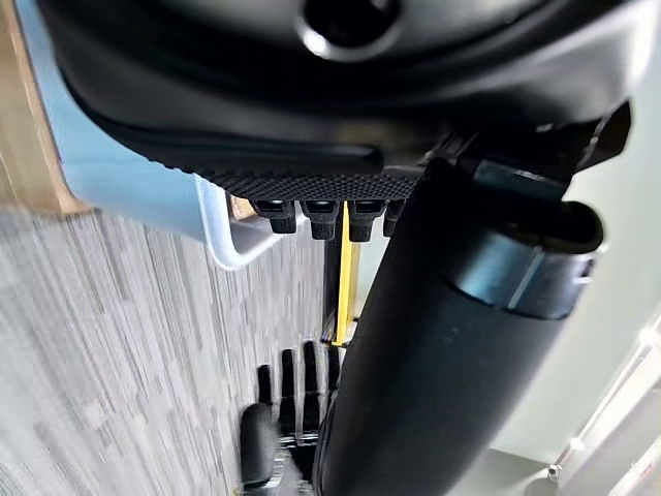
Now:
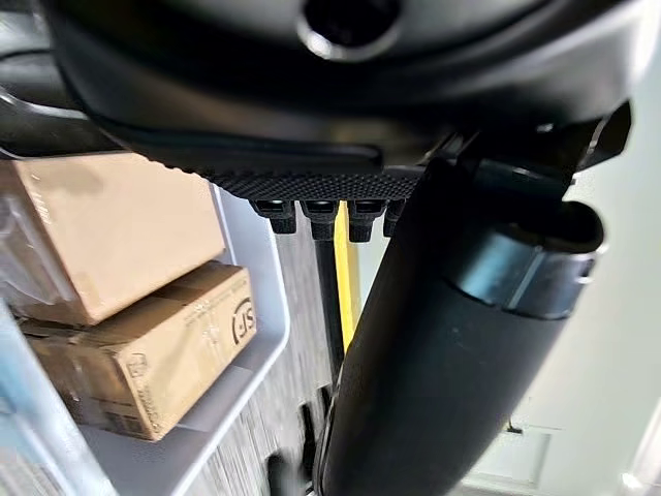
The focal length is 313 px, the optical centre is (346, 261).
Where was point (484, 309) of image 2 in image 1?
on the gripper
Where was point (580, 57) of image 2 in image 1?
on the gripper
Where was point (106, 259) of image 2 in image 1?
hidden
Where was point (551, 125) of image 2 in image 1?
on the gripper
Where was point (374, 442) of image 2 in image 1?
on the gripper
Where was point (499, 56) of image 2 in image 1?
on the gripper
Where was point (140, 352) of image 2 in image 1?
hidden
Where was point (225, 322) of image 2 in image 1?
hidden
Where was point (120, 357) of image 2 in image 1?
hidden
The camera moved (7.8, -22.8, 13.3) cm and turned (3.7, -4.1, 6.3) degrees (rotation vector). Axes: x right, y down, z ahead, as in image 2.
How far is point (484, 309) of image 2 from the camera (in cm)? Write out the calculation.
In image 1: it moves with the camera, so can't triangulate
Depth by eye ≈ 5.9 cm
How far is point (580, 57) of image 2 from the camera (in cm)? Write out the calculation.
In image 1: it moves with the camera, so can't triangulate
Depth by eye ≈ 4.4 cm
